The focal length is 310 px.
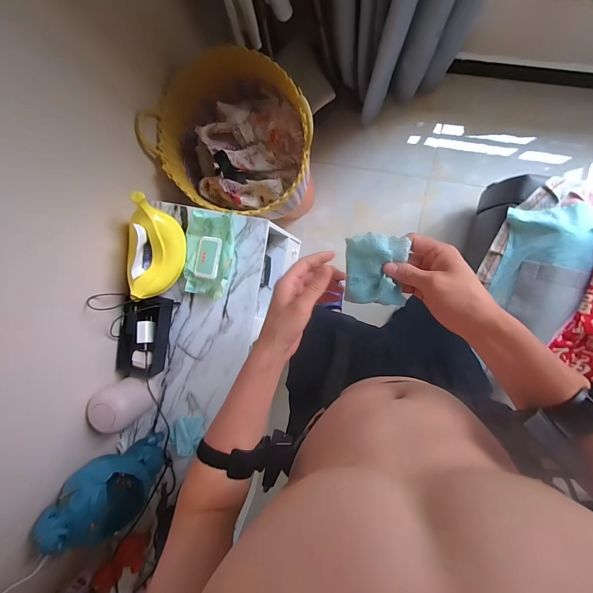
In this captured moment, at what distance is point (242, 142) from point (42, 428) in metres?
0.78

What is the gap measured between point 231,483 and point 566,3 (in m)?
1.90

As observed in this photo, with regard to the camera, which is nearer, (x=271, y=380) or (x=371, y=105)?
(x=271, y=380)

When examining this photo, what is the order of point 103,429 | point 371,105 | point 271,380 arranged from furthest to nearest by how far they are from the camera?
point 371,105, point 103,429, point 271,380

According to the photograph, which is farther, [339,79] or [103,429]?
[339,79]

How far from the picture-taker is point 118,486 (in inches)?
27.16

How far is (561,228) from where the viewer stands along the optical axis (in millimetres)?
881

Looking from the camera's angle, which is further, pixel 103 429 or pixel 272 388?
pixel 103 429

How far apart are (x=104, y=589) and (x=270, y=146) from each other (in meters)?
1.19

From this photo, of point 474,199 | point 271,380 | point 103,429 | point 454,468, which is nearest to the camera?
point 454,468

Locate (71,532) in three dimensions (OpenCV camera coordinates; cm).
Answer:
(-42.6, 44.7, 58.1)

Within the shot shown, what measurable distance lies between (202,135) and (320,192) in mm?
769

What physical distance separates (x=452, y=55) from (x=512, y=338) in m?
1.19

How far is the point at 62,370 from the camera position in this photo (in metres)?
0.60

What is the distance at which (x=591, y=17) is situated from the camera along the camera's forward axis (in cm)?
119.4

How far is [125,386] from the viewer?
2.282 ft

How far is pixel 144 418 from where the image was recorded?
0.83m

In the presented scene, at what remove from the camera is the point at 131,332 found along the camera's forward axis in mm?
743

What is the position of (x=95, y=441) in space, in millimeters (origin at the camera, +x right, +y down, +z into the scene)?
(-484, 350, 739)

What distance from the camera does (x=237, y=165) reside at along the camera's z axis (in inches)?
31.34

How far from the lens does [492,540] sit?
19.3 cm

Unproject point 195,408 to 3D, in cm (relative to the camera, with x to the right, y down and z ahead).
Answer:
(-26.2, 29.0, 79.4)

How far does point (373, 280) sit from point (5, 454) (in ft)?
2.15
